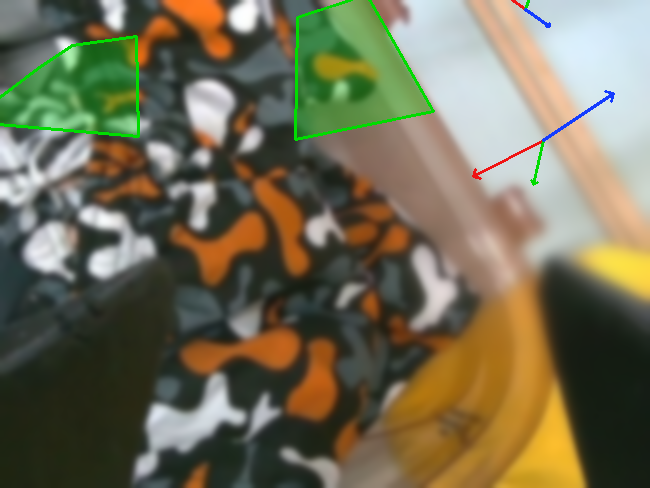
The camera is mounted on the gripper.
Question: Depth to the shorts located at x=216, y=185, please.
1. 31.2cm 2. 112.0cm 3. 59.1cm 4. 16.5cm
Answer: 1.

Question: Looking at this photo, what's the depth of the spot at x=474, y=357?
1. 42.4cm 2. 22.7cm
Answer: 1.

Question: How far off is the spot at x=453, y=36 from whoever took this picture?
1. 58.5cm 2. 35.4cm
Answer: 1.

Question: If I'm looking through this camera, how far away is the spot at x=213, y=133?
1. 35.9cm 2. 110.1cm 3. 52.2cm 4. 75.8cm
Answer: 1.

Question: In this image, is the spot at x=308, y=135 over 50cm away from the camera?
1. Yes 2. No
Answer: 2.

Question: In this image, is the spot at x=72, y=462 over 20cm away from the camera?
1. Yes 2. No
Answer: 2.

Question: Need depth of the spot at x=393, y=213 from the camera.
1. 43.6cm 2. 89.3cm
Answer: 1.

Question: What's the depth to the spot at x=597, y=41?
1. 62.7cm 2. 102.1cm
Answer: 1.

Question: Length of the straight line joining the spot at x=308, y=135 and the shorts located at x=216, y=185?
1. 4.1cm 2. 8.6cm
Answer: 2.

